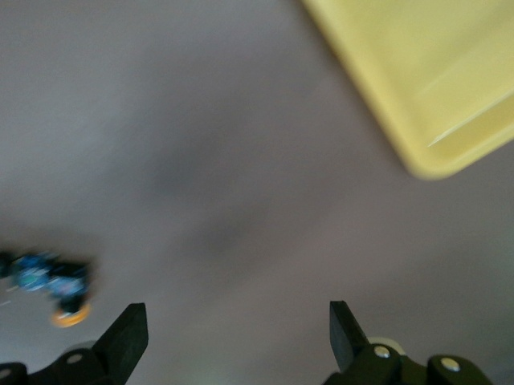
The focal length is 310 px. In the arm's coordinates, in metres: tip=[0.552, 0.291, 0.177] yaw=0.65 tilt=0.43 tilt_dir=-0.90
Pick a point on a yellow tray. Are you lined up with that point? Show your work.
Yellow tray: pixel (429, 63)
Where the gripper would land: (244, 162)
Gap right in the picture ≈ 0.167 m
Gap up in the picture ≈ 0.091 m
Picture right, in the arm's axes = (cos(yaw), sin(yaw)) = (cos(0.65), sin(0.65)) = (0.796, 0.605)
Picture up, in the arm's axes = (-sin(yaw), cos(yaw)) = (-0.605, 0.796)
Move = gap right × picture right + gap up × picture up = 0.167 × (0.796, 0.605) + 0.091 × (-0.605, 0.796) = (0.078, 0.173) m
Target = tip + move = (0.552, 0.291) + (0.078, 0.173) = (0.630, 0.464) m
Length of the move = √(0.078² + 0.173²) = 0.190 m
Lined up (within 0.02 m)? 0.190 ≥ 0.02, so no
